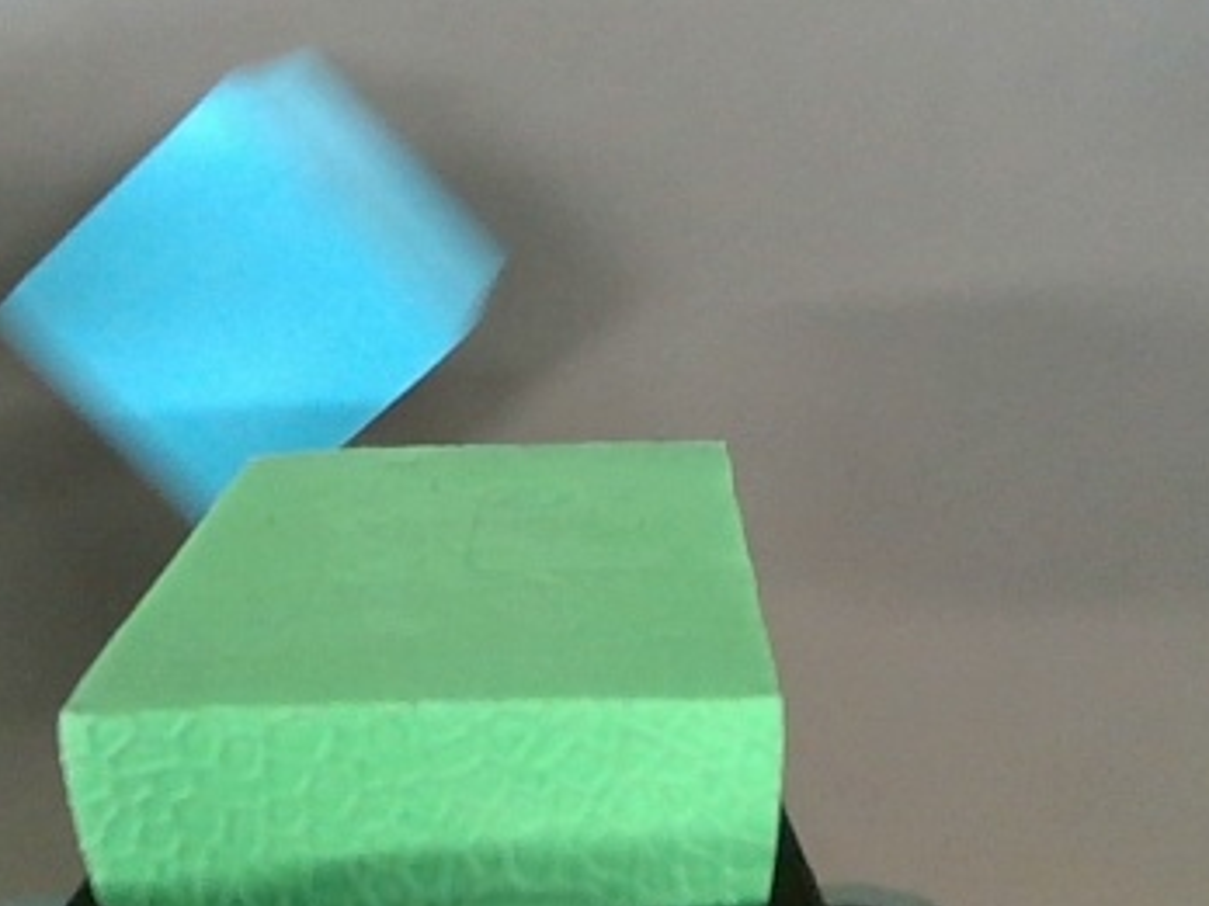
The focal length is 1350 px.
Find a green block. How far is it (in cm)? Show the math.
Position in the image: (425, 751)
Edge pixels: (71, 793), (779, 793)
Apparent size = 779 - 71 = 708 px
True size ≈ 5.9 cm
Depth = focal length * true size / apparent size = 1350 * 5.9 / 708 = 11.3 cm
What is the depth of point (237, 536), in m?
0.143
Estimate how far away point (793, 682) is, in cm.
31.2
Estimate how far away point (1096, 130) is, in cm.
27.7
